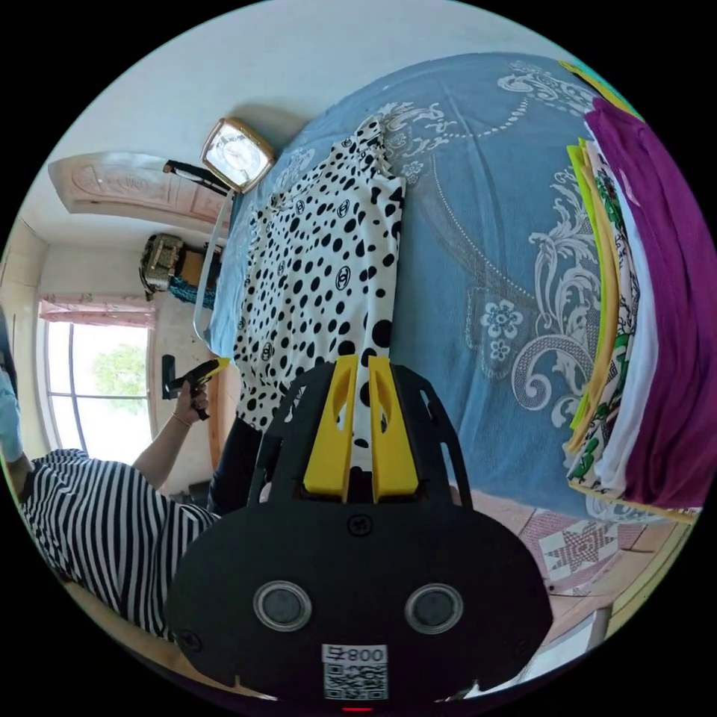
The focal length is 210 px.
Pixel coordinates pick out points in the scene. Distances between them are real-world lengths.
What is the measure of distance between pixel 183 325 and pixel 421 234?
3.491 m

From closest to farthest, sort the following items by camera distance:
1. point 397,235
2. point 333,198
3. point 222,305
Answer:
point 397,235 < point 333,198 < point 222,305

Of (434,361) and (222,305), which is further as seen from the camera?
(222,305)

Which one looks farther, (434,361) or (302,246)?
(302,246)

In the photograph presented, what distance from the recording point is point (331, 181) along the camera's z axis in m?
0.370

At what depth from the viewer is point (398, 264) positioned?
0.859 ft

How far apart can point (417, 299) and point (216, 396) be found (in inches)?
146.55

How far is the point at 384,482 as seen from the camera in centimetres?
6.1

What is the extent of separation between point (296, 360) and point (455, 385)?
282 mm

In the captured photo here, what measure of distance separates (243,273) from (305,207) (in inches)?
15.31

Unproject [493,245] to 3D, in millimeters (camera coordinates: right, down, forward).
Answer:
(145, -131, 182)

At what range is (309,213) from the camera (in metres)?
0.412

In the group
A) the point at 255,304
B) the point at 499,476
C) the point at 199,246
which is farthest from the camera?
the point at 199,246

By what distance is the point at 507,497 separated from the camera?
16.4 cm

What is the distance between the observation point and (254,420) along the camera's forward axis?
431mm

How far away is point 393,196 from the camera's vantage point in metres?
0.254

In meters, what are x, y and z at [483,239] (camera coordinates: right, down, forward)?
(0.138, -0.142, 0.188)

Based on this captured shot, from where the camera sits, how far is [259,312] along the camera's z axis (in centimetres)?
52.9

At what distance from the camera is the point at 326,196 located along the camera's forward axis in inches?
14.70

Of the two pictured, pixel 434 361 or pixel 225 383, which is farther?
pixel 225 383

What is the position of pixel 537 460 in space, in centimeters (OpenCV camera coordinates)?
(17.0, 9.2, 14.7)

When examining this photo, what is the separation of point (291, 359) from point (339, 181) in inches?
15.68

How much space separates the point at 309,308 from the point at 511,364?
33.5cm
